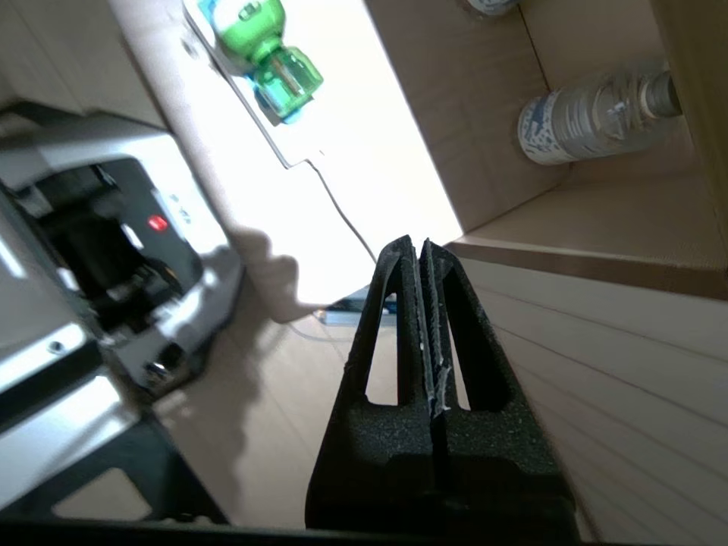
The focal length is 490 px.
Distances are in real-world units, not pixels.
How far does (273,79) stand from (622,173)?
0.31 meters

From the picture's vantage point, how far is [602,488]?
1072 mm

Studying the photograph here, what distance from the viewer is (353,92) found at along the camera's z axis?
0.46 meters

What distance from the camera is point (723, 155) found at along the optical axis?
17.3 cm

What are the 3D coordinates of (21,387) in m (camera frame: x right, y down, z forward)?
(-0.284, 0.095, 0.408)

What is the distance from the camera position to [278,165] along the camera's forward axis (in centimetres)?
46.0

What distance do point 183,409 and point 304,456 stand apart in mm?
330

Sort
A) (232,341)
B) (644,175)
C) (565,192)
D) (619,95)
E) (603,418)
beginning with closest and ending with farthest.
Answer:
1. (619,95)
2. (644,175)
3. (565,192)
4. (603,418)
5. (232,341)

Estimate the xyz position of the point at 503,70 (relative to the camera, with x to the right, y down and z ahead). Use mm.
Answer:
(142, -207, 495)

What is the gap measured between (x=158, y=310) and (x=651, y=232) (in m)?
0.96

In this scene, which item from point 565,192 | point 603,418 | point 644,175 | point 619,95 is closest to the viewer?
point 619,95

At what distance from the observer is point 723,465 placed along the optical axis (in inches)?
24.82

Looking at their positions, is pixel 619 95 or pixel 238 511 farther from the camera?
pixel 238 511

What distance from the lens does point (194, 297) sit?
3.131 feet

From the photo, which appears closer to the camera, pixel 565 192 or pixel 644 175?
pixel 644 175

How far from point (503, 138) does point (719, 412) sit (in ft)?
1.44

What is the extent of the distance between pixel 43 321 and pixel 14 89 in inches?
36.35

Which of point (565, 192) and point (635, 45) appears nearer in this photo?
point (635, 45)

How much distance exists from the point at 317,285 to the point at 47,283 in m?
0.23

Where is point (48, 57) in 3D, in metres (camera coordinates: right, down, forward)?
(-0.670, -0.459, 1.045)

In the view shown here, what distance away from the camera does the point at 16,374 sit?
1.321 feet

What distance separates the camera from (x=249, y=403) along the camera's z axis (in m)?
1.25

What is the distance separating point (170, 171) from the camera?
36.36 inches
